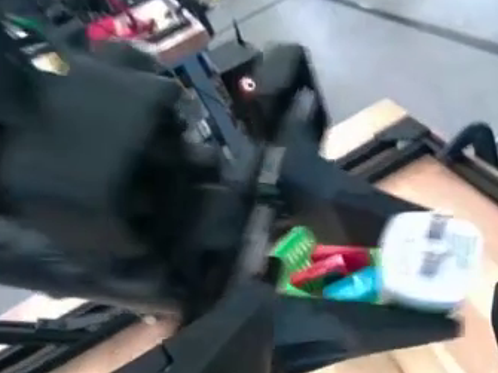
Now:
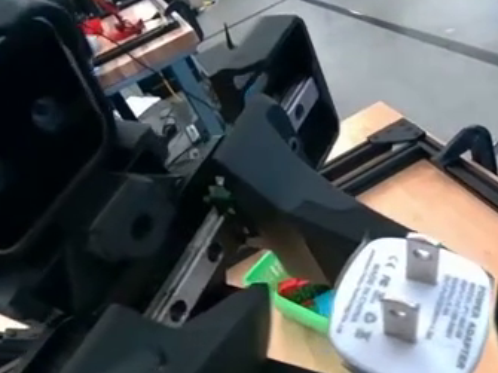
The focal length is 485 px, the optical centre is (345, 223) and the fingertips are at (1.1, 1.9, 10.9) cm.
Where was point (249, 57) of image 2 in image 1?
[271, 82]
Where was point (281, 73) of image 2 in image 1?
[292, 93]
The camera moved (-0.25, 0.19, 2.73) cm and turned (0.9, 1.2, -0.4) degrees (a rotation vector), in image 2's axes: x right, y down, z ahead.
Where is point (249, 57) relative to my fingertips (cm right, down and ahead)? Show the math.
Same point in image 1: (271, 82)
Lens distortion: small
Corrected for the turn = (271, 82) rotated by (-0.9, -1.2, 0.4) degrees = (262, 89)
Shift in y = 89 - 57 = 32 px
Pixels from centre = 89 - 223 = -134 px
Depth = (focal length × move down - pixels from centre × move ahead) / shift = (485 × 0.19 - (-134) × 2.73) / 32 = (92.15 - (-365.82)) / 32 = 457.97 / 32 = 14.3 cm
Right of the camera = (x - centre x) × depth / focal length = (249 - 345) × 14.3 / 485 = -2.8 cm
Down from the camera = (y - centre y) × depth / focal length = (57 - 223) × 14.3 / 485 = -4.9 cm
From the fingertips = (right, down, depth) - fingertips = (-2.8, -4.9, 14.3) - (1.1, 1.9, 10.9) = (-3.9, -6.8, 3.4) cm
Between the fingers? no
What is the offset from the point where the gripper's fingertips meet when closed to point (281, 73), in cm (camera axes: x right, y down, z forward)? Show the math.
Same point in image 1: (292, 93)
Lens distortion: small
Corrected for the turn = (292, 93) rotated by (-0.9, -1.2, 0.4) degrees = (283, 100)
Shift in y = 100 - 73 = 27 px
Pixels from centre = 100 - 223 = -123 px
Depth = (focal length × move down - pixels from centre × move ahead) / shift = (485 × 0.19 - (-123) × 2.73) / 27 = (92.15 - (-335.79)) / 27 = 427.94 / 27 = 15.8 cm
Right of the camera = (x - centre x) × depth / focal length = (281 - 345) × 15.8 / 485 = -2.1 cm
Down from the camera = (y - centre y) × depth / focal length = (73 - 223) × 15.8 / 485 = -4.9 cm
From the fingertips = (right, down, depth) - fingertips = (-2.1, -4.9, 15.8) - (1.1, 1.9, 10.9) = (-3.2, -6.8, 4.9) cm
Between the fingers? no
